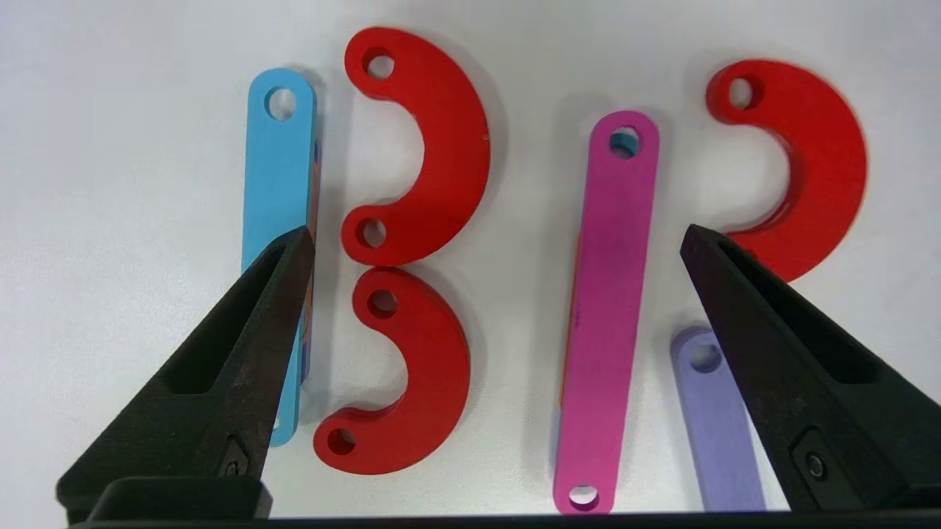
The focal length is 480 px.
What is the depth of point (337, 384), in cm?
16.5
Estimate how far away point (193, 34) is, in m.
0.15
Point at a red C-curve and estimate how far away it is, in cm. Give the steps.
Pixel: (798, 109)
Edges: (775, 62), (810, 269)
Span in pixels = √((810 - 775)² + (269 - 62)²) = 210 px
True span ≈ 6.2 cm
Depth = focal length × true span / span in pixels = 480 × 6.2 / 210 = 14.2 cm
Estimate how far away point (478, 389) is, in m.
0.16
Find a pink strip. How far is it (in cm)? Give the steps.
Pixel: (619, 182)
Edges: (571, 309), (638, 317)
Span in pixels = √((638 - 571)² + (317 - 309)²) = 67 px
True span ≈ 2.1 cm
Depth = focal length × true span / span in pixels = 480 × 2.1 / 67 = 15.0 cm
